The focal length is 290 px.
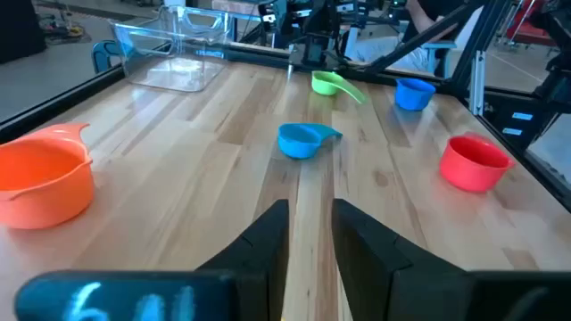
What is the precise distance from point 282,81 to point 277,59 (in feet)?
0.354

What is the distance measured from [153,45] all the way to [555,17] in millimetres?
983

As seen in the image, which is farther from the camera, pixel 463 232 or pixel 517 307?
pixel 463 232

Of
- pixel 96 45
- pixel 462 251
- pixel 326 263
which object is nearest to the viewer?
pixel 326 263

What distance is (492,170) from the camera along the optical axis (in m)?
0.358

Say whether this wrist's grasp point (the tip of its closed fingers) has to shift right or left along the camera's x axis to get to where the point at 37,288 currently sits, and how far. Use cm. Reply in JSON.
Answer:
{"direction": "left", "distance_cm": 4.1}

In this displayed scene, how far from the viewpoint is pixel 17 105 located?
2104 millimetres

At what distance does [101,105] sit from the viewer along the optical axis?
0.460 meters

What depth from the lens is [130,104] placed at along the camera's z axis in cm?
47.5

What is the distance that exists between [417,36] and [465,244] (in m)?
0.536

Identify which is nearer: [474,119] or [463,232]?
[463,232]

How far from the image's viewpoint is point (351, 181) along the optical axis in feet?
1.248

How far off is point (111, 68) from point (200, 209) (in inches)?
16.20

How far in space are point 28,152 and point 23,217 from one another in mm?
70

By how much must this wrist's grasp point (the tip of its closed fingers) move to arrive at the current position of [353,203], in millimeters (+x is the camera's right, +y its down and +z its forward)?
(69, 29, 235)

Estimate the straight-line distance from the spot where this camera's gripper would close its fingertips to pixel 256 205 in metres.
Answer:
0.219

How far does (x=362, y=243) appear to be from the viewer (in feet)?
0.242

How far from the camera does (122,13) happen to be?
4.529 m

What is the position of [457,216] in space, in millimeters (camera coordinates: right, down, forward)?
(207, 65, 348)

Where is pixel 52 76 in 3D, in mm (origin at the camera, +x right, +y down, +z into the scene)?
(-2113, -782, 2568)

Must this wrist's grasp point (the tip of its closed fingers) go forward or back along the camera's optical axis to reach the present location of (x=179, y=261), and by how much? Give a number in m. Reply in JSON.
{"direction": "forward", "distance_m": 0.144}

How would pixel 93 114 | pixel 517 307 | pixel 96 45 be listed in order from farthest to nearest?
pixel 96 45 > pixel 93 114 > pixel 517 307

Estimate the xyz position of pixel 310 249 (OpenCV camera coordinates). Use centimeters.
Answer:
(2.3, 8.4, 28.2)

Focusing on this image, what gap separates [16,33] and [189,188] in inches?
142.89

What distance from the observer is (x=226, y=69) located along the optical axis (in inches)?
26.46

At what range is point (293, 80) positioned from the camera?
66.7 cm

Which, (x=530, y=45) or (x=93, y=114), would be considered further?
(x=530, y=45)
